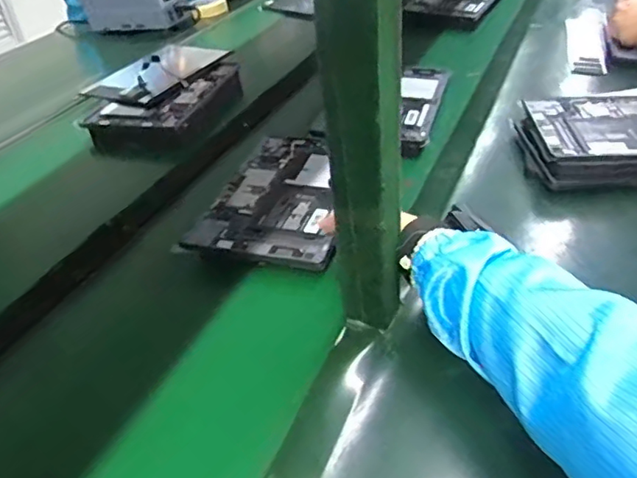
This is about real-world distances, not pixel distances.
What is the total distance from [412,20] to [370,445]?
0.997m

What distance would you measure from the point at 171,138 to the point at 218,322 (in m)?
0.310

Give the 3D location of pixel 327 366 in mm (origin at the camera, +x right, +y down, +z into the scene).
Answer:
(8, 112, 504)

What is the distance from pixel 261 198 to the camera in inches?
27.30

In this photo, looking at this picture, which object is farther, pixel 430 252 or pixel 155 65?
pixel 155 65

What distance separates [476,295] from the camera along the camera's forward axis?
0.414 metres

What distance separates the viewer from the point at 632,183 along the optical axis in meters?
0.652

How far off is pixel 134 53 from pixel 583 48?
1.102 metres

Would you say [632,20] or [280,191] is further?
[632,20]

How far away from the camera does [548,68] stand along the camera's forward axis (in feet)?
3.275

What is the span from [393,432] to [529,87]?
2.411 ft

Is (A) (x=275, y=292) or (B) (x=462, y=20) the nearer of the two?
(A) (x=275, y=292)

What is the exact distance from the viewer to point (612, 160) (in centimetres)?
65.9

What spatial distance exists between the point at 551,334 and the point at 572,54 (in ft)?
4.398

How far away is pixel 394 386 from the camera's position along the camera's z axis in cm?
47.7

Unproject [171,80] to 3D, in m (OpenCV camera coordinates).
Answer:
(-0.246, -0.266, 0.986)

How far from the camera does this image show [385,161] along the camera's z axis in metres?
0.416

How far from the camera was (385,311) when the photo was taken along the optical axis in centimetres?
51.1

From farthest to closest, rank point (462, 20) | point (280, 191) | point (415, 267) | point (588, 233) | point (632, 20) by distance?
point (462, 20) > point (632, 20) > point (280, 191) > point (588, 233) > point (415, 267)

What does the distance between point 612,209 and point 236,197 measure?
44.2cm

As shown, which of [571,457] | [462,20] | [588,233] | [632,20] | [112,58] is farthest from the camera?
[112,58]

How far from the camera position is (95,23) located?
1341 mm

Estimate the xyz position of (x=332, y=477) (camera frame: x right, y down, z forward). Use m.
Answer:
(0.011, 0.175, 0.423)
